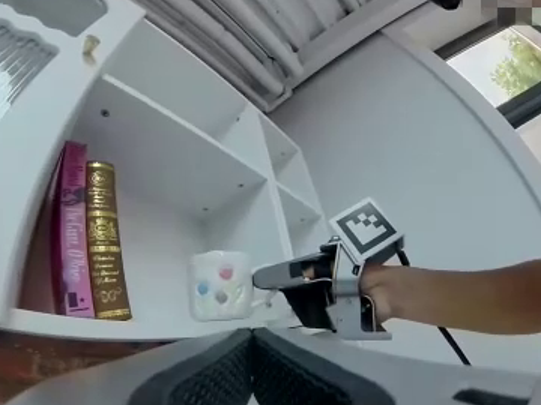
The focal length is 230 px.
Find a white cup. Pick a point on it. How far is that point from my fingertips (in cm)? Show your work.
Where the fingertips would meet: pixel (260, 322), depth ~ 11.0 cm
White cup: pixel (218, 285), depth ~ 28.7 cm
Forward = object depth - fingertip depth = 28.7 - 11.0 = 17.7 cm
Right of the fingertips ~ -4.2 cm
Down from the fingertips ~ 3.4 cm
Straight-line distance = sqrt(forward**2 + right**2 + down**2) = sqrt(17.7**2 + (-4.2)**2 + 3.4**2) = 18.5 cm
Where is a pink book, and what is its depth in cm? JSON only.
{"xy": [69, 230], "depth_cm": 22.9}
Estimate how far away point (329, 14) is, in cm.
117.2
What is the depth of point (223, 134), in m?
0.72
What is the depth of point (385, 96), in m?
1.00
